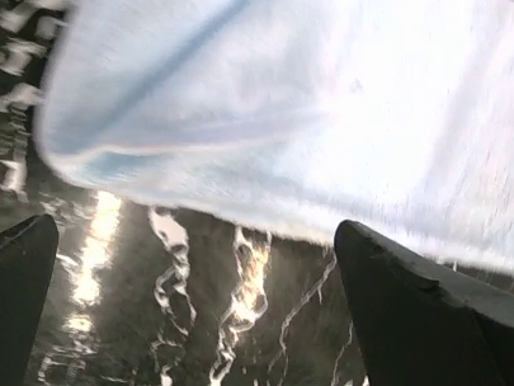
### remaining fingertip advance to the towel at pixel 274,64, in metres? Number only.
0.135

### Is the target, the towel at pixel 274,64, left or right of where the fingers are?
right

